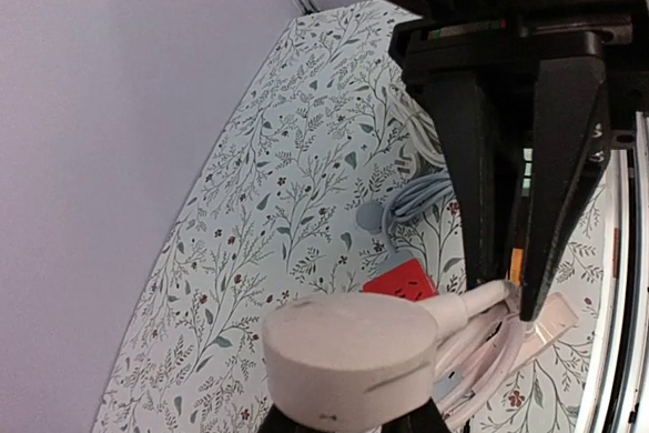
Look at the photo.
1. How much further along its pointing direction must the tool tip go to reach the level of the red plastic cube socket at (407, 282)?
In the gripper's forward direction, the gap from the tips to the red plastic cube socket at (407, 282) measures 20.1 centimetres.
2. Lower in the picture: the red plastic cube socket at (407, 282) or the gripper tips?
The gripper tips are lower in the picture.
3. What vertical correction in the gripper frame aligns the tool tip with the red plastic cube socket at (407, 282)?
The TCP, moving up or down in the gripper frame to center on the red plastic cube socket at (407, 282), needs to go 13.7 centimetres down.
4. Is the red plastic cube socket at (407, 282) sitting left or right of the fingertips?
To line up with the red plastic cube socket at (407, 282), the gripper must shift right.
